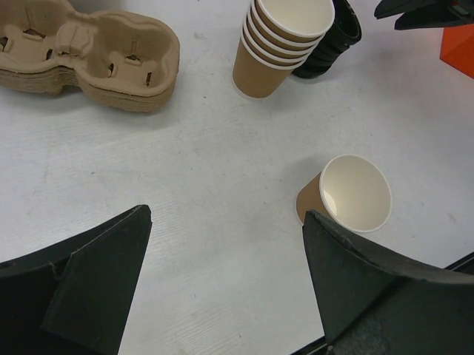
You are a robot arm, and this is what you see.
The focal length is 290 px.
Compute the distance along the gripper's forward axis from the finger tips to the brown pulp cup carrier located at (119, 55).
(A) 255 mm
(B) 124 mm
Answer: A
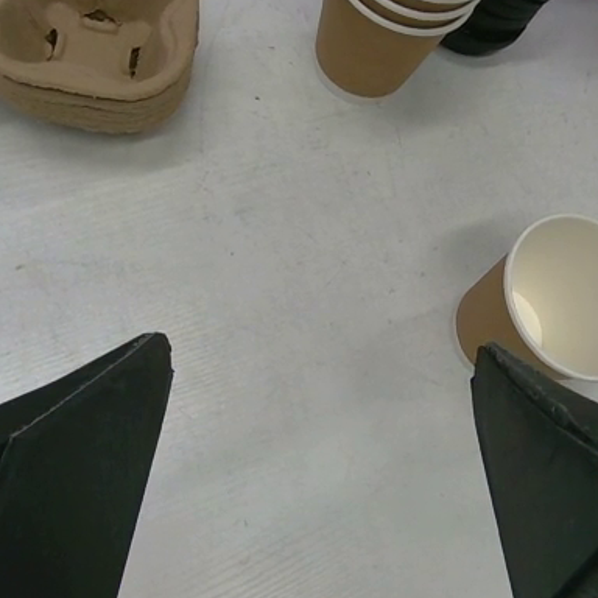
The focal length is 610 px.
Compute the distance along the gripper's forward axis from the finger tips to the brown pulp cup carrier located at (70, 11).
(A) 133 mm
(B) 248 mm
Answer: B
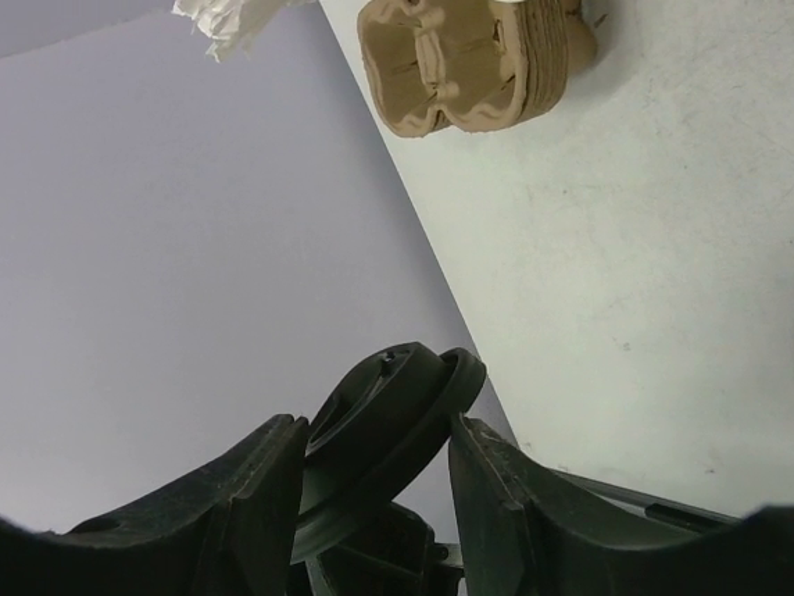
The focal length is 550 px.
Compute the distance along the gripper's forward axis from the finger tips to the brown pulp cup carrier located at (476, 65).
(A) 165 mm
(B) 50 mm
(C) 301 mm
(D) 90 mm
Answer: C
